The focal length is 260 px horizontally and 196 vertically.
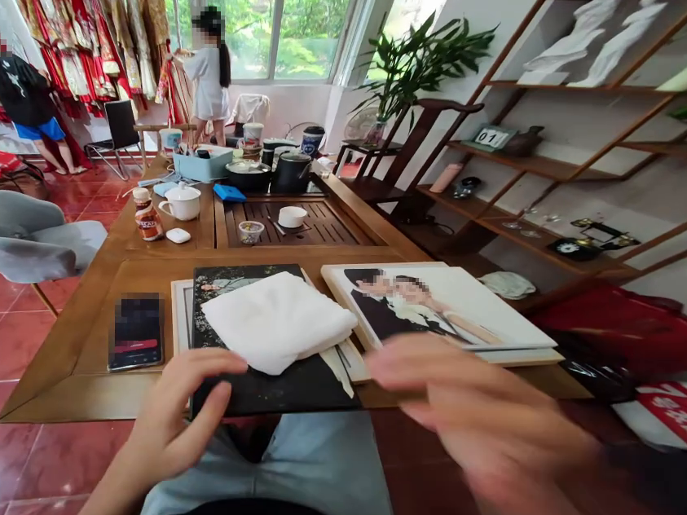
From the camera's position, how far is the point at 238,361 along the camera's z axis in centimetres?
20.5

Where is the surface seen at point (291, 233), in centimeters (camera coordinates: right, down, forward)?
(-14.4, -9.4, 77.7)

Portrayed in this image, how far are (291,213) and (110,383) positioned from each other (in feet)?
2.221

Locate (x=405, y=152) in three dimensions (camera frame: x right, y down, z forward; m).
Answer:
(0.327, -0.828, 1.862)

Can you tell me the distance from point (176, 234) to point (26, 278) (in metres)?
0.713

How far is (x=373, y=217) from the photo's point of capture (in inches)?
36.30

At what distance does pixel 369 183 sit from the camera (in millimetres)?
2107

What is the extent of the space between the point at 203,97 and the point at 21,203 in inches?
85.56

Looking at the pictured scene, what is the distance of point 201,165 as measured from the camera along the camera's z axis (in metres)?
0.820

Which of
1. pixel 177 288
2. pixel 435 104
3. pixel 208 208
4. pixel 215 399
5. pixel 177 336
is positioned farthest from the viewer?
pixel 435 104

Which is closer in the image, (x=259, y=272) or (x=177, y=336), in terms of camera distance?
(x=177, y=336)

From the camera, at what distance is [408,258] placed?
2.420 ft

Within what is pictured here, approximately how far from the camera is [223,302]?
0.348 meters

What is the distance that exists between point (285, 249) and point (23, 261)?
0.876 m

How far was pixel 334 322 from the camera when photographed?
35.7cm

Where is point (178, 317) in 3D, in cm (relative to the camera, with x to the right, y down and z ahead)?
(-24.6, 12.8, 35.2)

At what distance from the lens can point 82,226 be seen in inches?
33.46

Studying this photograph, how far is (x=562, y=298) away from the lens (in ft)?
6.175

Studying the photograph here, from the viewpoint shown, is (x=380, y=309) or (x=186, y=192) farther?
(x=186, y=192)

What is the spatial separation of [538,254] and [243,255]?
1743mm

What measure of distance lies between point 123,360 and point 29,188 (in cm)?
255.0

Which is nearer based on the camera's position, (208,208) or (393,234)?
(208,208)

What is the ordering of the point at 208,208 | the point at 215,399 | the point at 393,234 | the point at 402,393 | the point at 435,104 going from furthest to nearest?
1. the point at 435,104
2. the point at 393,234
3. the point at 208,208
4. the point at 215,399
5. the point at 402,393
